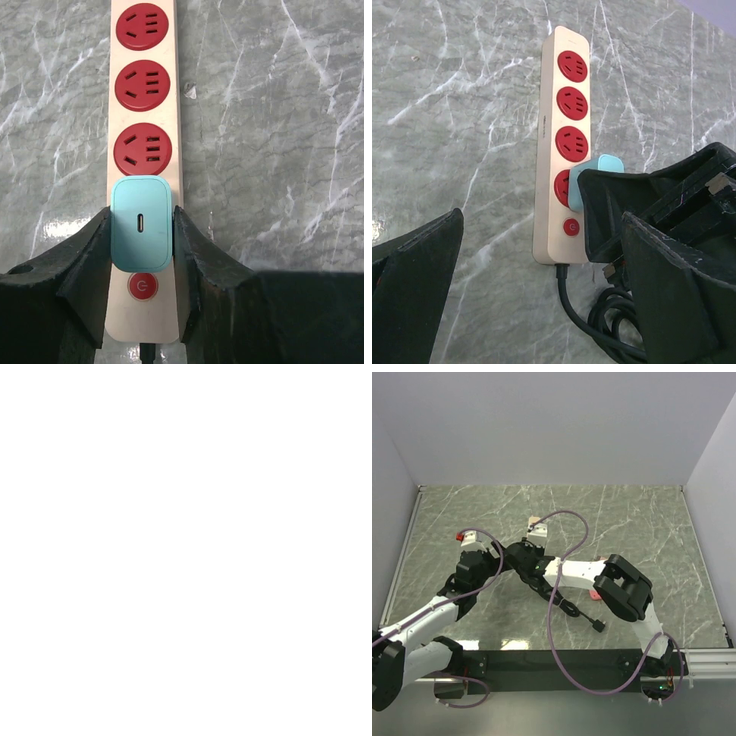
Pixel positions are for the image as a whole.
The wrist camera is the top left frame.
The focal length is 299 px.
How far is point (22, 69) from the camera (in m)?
0.241
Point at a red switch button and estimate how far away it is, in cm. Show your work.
Pixel: (141, 286)
Opposite edges: (128, 287), (158, 287)
Apparent size = 158 - 128 = 30 px
True size ≈ 1.7 cm
Depth = focal length × true size / apparent size = 299 × 1.7 / 30 = 16.9 cm
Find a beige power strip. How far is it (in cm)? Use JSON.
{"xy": [142, 125], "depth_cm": 18.5}
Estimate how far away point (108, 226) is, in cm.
13.0
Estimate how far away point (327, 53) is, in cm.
21.0
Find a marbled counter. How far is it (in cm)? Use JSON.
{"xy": [299, 114], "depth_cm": 20.4}
